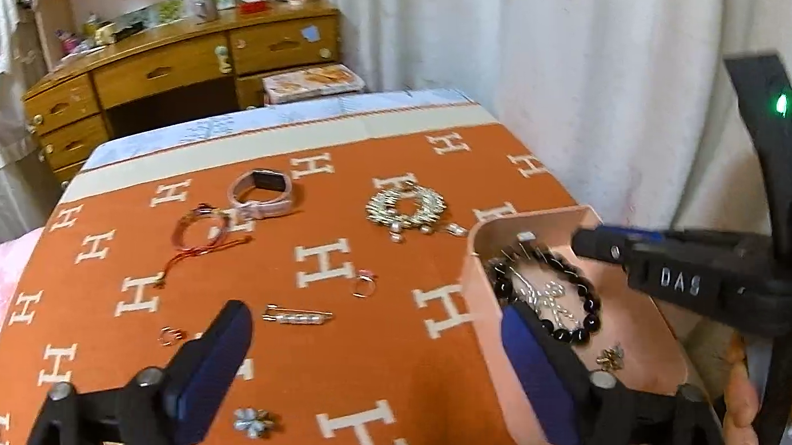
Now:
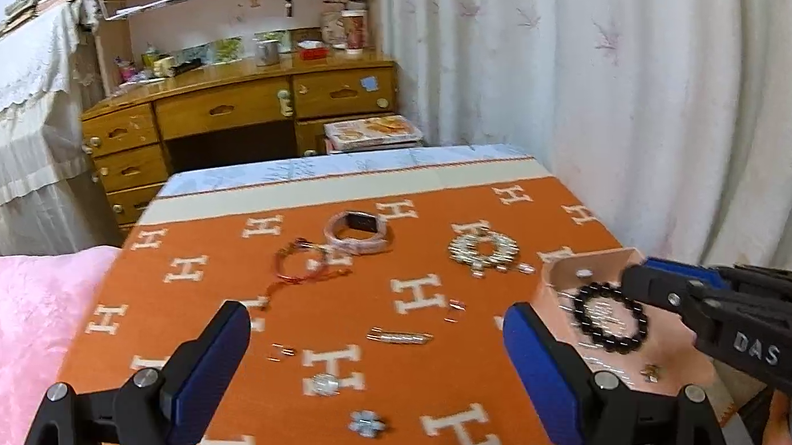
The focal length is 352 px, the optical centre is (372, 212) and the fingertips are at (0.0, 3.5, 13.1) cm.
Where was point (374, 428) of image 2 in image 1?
[262, 427]
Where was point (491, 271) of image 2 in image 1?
[412, 234]
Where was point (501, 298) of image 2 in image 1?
[422, 266]
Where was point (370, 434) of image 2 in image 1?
[257, 434]
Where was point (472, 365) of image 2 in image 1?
[380, 351]
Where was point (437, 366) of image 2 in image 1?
[339, 352]
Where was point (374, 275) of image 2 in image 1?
[277, 242]
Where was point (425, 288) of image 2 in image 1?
[332, 256]
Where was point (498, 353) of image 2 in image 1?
[413, 336]
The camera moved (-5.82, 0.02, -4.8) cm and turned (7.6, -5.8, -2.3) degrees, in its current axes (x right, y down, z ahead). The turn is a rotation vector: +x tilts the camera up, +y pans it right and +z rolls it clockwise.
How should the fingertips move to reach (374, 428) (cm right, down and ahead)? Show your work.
In image 1: (262, 427)
Lens distortion: too large to triangulate
Depth ≈ 21.1 cm
Right of the camera ≈ 0.1 cm
Down from the camera ≈ 15.0 cm
Offset = (right, down, depth) − fingertips = (0.1, 15.0, 21.1) − (0.0, 3.5, 13.1) = (0.1, 11.5, 8.0) cm
Between the fingers? no
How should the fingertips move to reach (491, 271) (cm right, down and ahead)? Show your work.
In image 1: (412, 234)
Lens distortion: too large to triangulate
Depth ≈ 35.3 cm
Right of the camera ≈ 12.5 cm
Down from the camera ≈ 6.3 cm
Offset = (right, down, depth) − fingertips = (12.5, 6.3, 35.3) − (0.0, 3.5, 13.1) = (12.5, 2.8, 22.2) cm
Between the fingers? no
